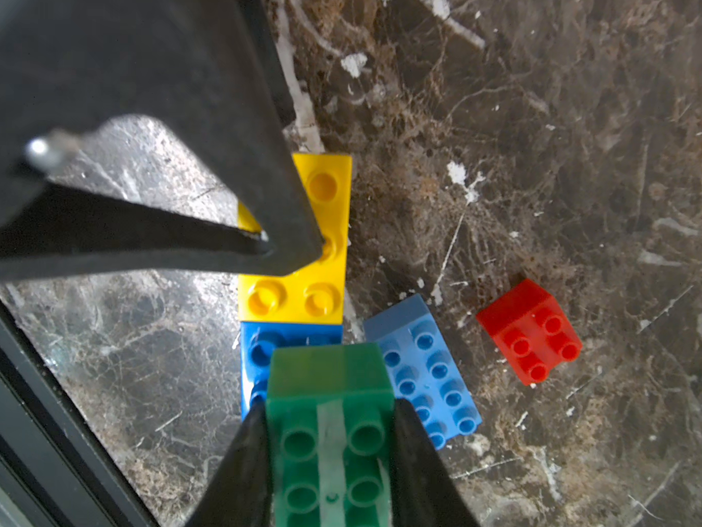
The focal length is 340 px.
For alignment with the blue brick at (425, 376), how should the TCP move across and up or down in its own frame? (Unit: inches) 1.7in right; 1.6in down.
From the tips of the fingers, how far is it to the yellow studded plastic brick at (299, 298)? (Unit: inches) ~1.3in.
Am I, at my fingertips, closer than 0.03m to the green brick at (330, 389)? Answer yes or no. Yes.
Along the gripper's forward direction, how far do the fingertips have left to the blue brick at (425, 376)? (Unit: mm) ~51mm.
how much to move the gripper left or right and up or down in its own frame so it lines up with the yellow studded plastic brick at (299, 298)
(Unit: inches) 0.4in left; 1.0in up.
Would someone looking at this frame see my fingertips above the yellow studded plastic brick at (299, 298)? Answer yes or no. No.
